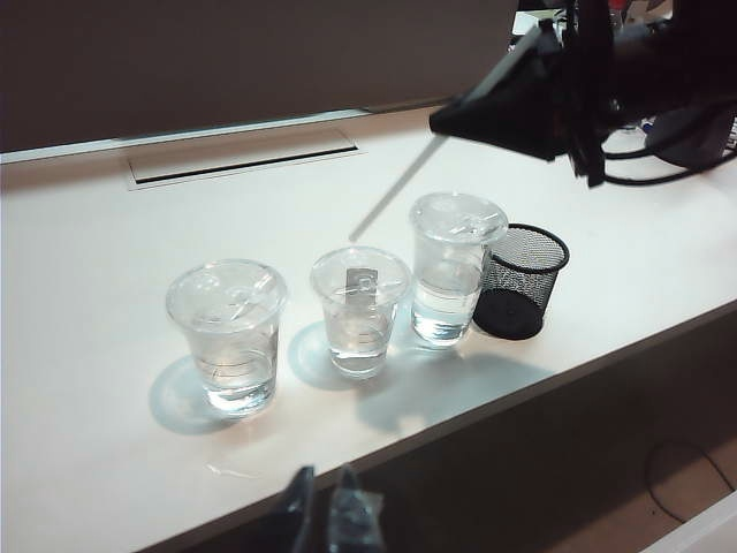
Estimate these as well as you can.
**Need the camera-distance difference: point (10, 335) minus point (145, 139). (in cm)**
-37.1

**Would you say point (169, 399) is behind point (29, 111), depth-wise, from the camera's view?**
no

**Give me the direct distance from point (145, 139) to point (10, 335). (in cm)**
47.8

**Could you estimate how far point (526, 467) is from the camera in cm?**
128.7

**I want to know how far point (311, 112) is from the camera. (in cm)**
101.3

